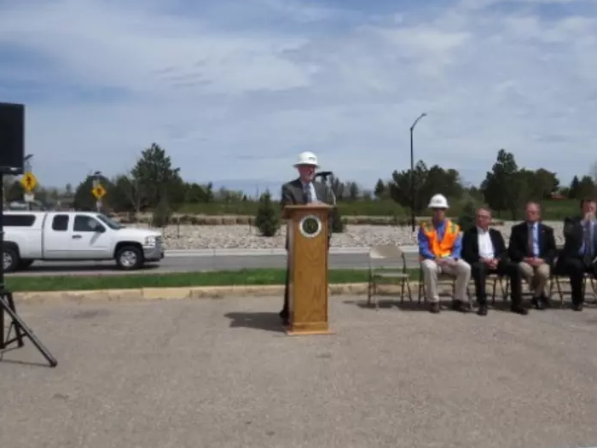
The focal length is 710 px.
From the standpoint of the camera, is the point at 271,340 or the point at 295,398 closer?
the point at 295,398

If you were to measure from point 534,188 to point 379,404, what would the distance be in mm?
51289

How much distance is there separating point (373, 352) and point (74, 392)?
2957 mm

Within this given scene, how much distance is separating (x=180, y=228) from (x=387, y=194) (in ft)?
122

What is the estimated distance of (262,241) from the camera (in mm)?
30843

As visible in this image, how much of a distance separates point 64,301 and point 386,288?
5.05 m

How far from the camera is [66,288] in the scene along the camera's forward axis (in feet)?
37.8

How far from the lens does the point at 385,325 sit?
8846mm

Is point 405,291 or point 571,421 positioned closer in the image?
point 571,421

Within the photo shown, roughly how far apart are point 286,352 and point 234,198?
6096 centimetres

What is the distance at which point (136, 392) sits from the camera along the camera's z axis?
19.6 ft

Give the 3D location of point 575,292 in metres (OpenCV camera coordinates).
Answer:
(3.99, 0.98, 10.17)

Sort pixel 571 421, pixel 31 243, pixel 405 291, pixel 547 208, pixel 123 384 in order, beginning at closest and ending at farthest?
pixel 571 421, pixel 123 384, pixel 405 291, pixel 31 243, pixel 547 208

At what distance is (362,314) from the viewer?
31.9ft

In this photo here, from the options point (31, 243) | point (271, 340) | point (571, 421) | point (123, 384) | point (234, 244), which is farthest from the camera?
point (234, 244)

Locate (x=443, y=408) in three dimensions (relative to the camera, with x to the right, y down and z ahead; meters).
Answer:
(1.10, 1.40, 5.42)

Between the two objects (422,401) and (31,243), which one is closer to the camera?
(422,401)

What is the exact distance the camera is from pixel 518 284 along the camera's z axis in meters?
9.87

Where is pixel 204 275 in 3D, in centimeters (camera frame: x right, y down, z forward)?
(-178, 97, 1364)

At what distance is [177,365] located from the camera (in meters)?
6.89

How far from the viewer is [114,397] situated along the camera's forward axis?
5.84 m

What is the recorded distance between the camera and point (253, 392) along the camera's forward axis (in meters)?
5.92

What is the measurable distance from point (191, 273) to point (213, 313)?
4671 mm
